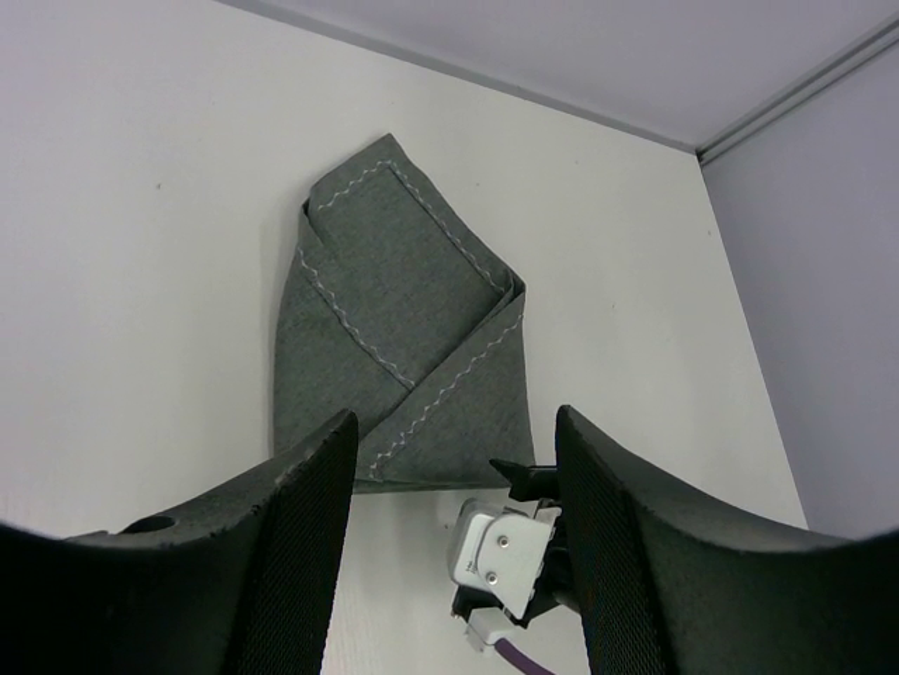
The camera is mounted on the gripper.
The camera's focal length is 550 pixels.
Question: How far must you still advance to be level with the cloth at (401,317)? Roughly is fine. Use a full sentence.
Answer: Along the tool axis, the cloth at (401,317) sits beyond the tool tip by 0.26 meters.

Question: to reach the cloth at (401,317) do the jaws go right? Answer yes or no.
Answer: No

